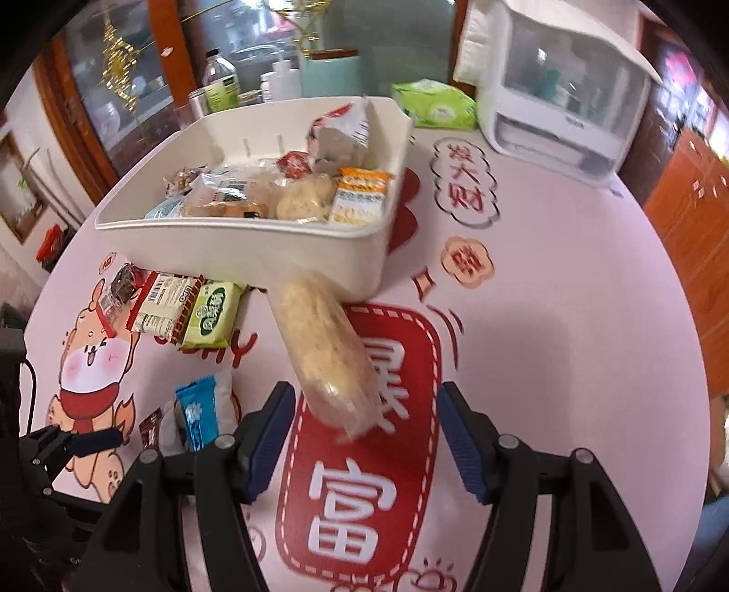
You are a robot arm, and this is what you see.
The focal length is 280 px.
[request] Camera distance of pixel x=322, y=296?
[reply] Roughly 15.9 centimeters from the viewpoint.
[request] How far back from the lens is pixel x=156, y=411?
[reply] Somewhere near 16.6 centimeters.
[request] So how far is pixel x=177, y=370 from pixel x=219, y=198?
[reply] I get 15.2 centimeters.
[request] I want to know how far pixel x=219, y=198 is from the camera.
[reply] Depth: 20.1 centimeters.
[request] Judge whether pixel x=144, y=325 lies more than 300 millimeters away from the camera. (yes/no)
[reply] No
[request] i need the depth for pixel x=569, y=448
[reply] I'd estimate 15.2 centimeters.
